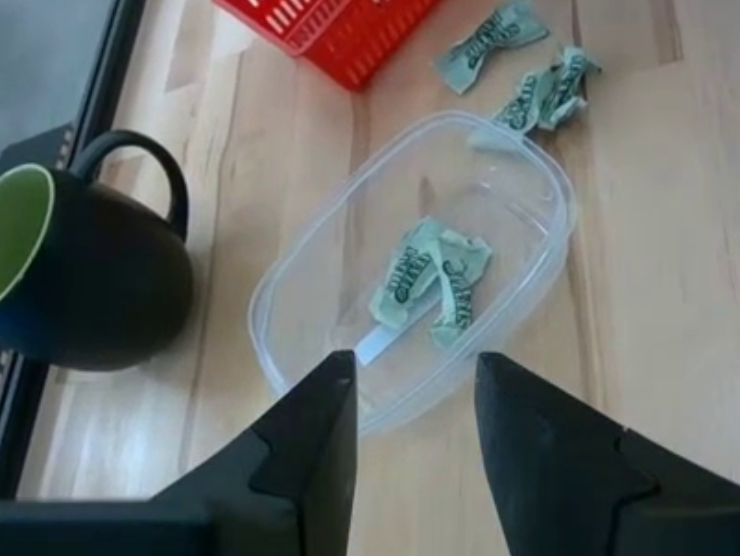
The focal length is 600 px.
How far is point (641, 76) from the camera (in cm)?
27.8
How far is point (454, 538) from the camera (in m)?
0.244
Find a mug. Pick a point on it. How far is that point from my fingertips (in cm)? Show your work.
Where the fingertips would meet: at (418, 378), depth ≈ 11.0 cm
Mug: at (69, 274), depth ≈ 28.4 cm
Forward = object depth - fingertip depth = 28.4 - 11.0 = 17.4 cm
Right of the fingertips ≈ -15.0 cm
Down from the fingertips ≈ -1.9 cm
Total distance = √(forward² + right² + down²) = √(17.4² + (-15.0)² + (-1.9)²) = 23.1 cm
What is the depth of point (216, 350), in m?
0.342
